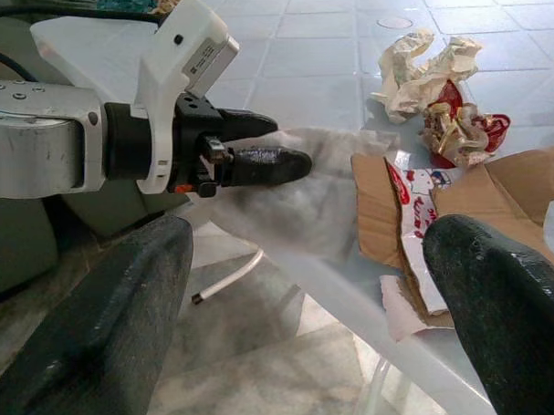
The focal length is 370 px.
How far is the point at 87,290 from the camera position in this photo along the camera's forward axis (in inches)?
2.51

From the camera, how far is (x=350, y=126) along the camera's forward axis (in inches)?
12.57

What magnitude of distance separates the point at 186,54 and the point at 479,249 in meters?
0.171

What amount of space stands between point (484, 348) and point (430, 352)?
0.106m

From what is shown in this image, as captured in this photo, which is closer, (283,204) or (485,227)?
(485,227)

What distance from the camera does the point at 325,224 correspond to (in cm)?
23.8

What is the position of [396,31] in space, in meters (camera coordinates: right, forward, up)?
(0.159, 0.485, 0.234)

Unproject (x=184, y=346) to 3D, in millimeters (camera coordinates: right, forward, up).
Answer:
(-228, 915, -344)

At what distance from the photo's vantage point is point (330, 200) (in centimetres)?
25.2

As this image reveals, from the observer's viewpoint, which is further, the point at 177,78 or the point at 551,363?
the point at 177,78

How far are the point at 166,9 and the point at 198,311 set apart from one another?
711 millimetres

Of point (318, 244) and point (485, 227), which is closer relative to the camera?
point (485, 227)

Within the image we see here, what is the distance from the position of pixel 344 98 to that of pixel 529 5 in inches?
16.57

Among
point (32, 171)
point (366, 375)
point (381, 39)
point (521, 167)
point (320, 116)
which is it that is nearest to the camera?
point (32, 171)

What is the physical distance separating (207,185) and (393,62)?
0.700 feet

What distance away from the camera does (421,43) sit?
13.53 inches

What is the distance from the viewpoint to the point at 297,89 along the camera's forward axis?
373 mm

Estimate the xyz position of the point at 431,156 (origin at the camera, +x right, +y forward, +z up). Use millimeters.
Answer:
(117, 278, 39)

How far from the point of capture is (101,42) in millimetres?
476

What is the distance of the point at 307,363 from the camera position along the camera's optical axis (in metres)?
0.879

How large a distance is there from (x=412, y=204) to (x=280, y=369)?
0.753 meters

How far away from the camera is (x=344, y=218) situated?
242 millimetres

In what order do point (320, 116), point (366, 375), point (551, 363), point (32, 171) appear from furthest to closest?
point (366, 375)
point (320, 116)
point (32, 171)
point (551, 363)
